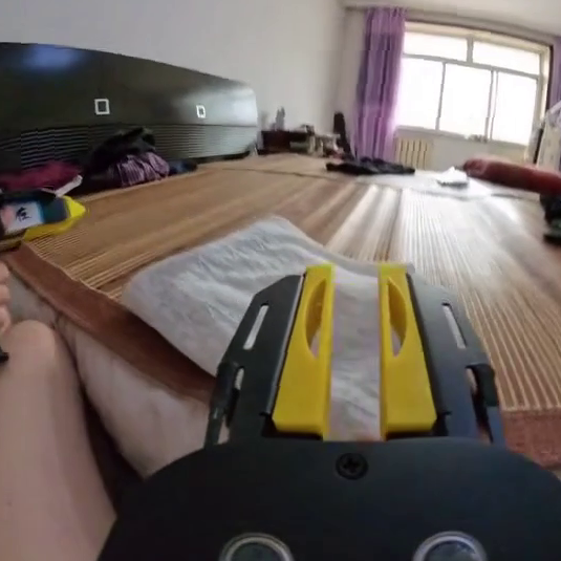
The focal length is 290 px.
Operator: Does the gap between the lens and point (x=339, y=203) exceed 2 m? (yes/no)
Robot: no
Operator: Camera distance of point (x=203, y=5), in m?
Robot: ~2.03 m
Operator: Tell me which of point (x=211, y=45) and point (x=484, y=89) sits nearer to the lens.
Robot: point (x=211, y=45)
Operator: Is point (x=196, y=77) set back farther from the camera than point (x=474, y=47)? (yes/no)
Robot: no
Operator: Give the depth of point (x=452, y=20) relative to the camera. [m]
Robot: ~3.97 m
